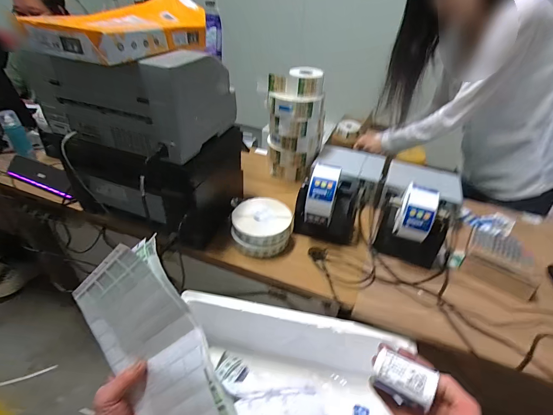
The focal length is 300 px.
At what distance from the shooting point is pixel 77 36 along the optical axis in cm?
51.8

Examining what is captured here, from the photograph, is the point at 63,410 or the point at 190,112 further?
the point at 63,410

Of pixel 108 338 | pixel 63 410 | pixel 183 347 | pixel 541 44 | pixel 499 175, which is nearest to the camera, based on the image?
pixel 183 347

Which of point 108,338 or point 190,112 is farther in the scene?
point 190,112

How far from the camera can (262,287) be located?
896 millimetres

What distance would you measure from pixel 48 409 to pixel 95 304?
3.845 ft

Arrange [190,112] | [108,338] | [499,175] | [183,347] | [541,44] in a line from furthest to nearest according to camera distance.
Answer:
[499,175] → [541,44] → [190,112] → [108,338] → [183,347]

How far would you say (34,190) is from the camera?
1.113m

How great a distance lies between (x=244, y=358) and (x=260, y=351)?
4.4cm

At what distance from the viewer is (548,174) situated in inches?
36.77

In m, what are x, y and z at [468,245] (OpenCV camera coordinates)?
(0.521, 0.104, 0.826)

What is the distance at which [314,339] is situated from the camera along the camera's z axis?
815 mm

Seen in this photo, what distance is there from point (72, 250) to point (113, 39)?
0.778 m

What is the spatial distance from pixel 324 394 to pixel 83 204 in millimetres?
867

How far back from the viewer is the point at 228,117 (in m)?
0.782

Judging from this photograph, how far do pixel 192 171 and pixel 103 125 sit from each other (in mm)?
228

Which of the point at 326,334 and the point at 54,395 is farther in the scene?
the point at 54,395

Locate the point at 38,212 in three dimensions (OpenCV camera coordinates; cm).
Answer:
(-83.7, 1.6, 106.6)

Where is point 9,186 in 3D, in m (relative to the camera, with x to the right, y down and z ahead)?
(-0.983, -0.076, 1.120)

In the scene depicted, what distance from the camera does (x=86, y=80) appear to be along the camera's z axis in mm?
617

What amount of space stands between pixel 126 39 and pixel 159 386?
55.5 cm

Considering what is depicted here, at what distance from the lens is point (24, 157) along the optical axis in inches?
43.20

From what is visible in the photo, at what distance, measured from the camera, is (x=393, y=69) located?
1.056 meters
